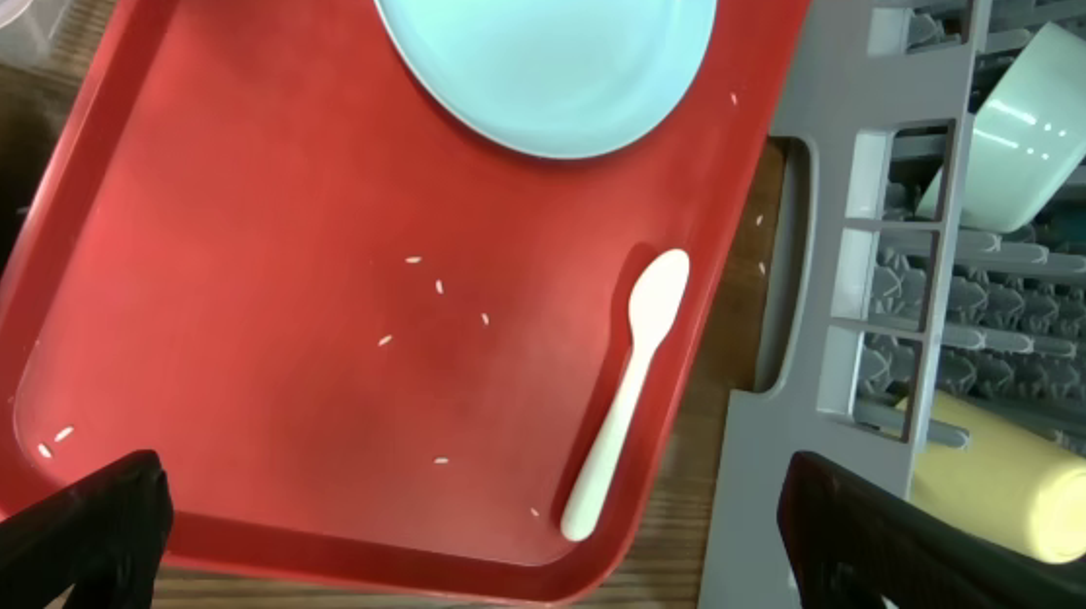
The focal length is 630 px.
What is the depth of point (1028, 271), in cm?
42.5
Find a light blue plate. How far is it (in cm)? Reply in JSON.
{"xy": [545, 4], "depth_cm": 29.5}
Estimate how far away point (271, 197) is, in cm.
25.0
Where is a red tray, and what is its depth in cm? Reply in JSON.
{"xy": [265, 170], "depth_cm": 24.8}
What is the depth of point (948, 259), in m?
0.290
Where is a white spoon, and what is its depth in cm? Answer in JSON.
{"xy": [658, 290], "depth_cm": 33.1}
